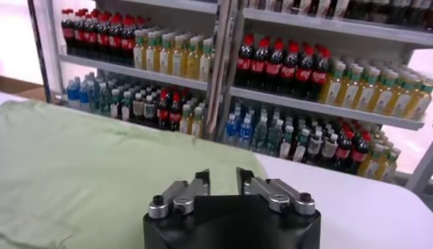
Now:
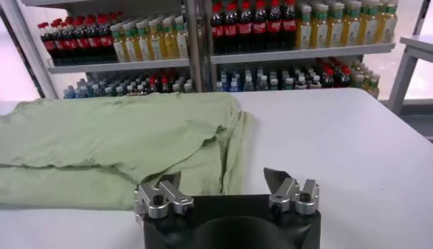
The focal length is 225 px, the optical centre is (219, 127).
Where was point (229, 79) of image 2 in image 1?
[243, 113]
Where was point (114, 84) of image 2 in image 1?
[123, 87]
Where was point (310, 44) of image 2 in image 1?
[335, 101]
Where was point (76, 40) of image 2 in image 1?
[97, 35]
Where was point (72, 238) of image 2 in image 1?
out of view
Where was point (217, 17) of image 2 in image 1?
[247, 49]
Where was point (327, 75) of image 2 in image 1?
[345, 136]
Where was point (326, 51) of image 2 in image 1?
[351, 113]
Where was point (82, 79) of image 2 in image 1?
[92, 73]
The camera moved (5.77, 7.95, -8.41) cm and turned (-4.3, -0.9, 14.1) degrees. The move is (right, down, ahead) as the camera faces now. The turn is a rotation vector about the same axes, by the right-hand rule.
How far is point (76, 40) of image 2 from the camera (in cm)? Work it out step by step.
In image 1: (97, 35)
Lens distortion: small
Corrected for the turn = (97, 35) rotated by (4.3, 0.9, -14.1) degrees = (77, 49)
Shift in y = 49 - 40 = 9 px, too small to triangulate
Depth by eye ≈ 123.1 cm
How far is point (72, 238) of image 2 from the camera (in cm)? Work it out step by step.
In image 1: out of view, so can't triangulate
Depth by eye ≈ 22.6 cm
